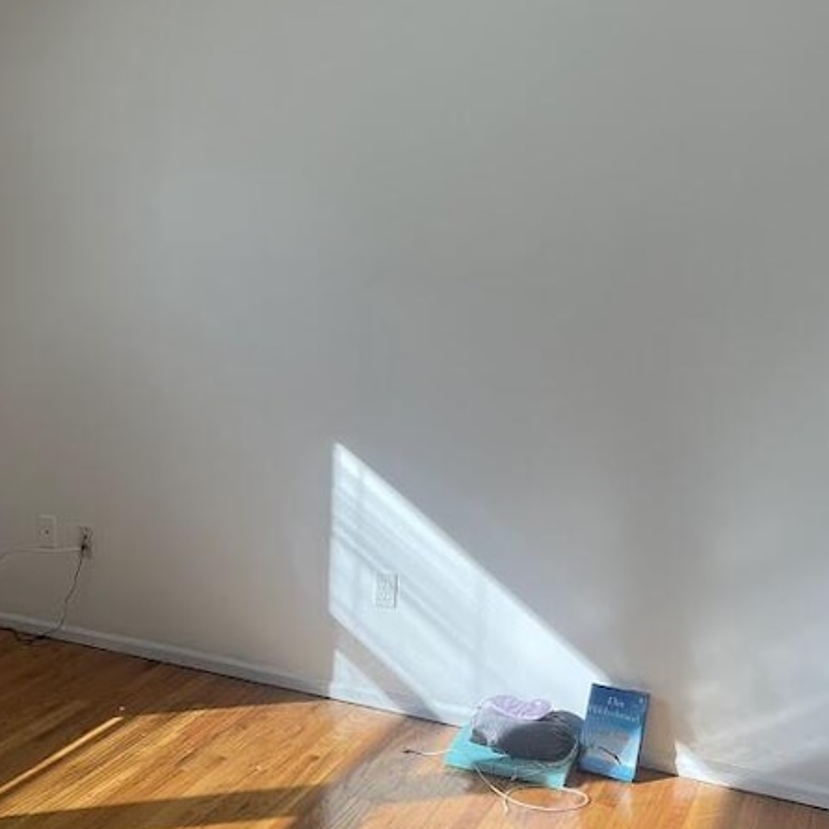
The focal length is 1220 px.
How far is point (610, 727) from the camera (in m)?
3.436
